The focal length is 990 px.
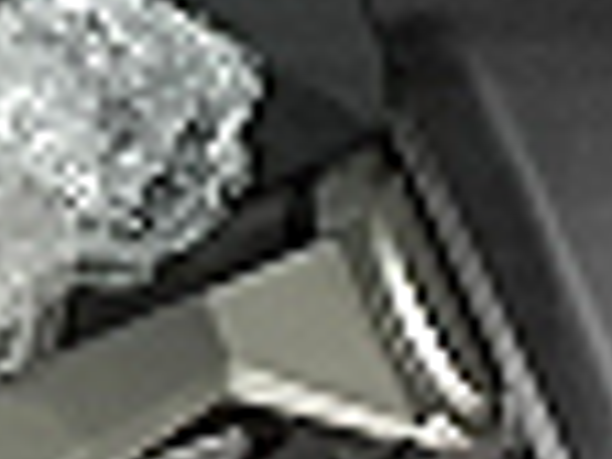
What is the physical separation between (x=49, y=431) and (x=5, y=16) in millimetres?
171

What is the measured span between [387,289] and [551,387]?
94mm

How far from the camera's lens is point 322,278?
0.34 meters

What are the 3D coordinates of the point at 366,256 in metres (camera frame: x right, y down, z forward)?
(0.021, 0.010, 0.363)

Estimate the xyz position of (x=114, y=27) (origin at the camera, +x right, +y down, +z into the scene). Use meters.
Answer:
(-0.072, -0.076, 0.363)

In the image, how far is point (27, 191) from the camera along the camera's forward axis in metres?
0.31

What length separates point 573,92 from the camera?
0.41 metres

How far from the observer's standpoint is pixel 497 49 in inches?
16.33

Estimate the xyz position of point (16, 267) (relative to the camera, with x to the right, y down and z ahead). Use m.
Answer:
(-0.090, 0.012, 0.305)

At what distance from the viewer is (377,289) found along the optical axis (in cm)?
35.8

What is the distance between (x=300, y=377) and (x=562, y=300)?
0.14 metres

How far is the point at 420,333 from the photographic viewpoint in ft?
1.20

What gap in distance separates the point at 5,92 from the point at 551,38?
0.22m

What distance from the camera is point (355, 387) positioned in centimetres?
33.2

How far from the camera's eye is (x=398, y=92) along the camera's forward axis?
1.412 ft

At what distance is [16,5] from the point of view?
33.2 cm

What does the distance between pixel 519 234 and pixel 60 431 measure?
0.25 meters

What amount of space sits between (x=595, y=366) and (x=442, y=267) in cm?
7.2
